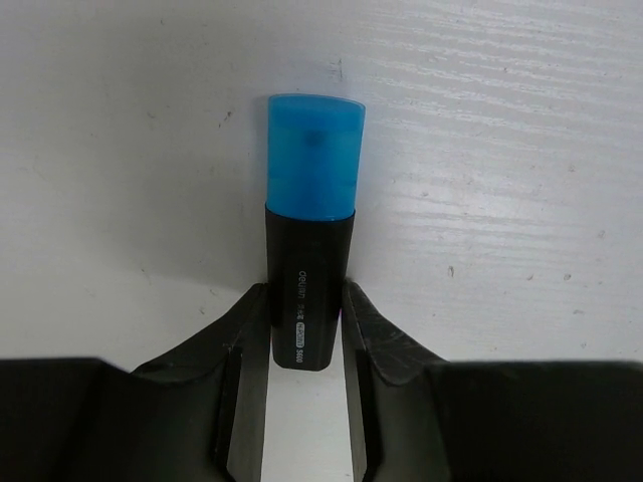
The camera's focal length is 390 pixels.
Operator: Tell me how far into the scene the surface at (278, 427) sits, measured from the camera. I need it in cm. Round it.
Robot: From the viewpoint of this photo, the surface at (278, 427) is 20 cm away.
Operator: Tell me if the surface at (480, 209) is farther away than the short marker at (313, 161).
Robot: Yes
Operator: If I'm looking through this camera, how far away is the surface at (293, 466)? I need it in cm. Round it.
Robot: The surface at (293, 466) has a depth from the camera of 22 cm.
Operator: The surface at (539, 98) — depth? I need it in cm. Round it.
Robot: From the viewpoint of this photo, the surface at (539, 98) is 11 cm away.
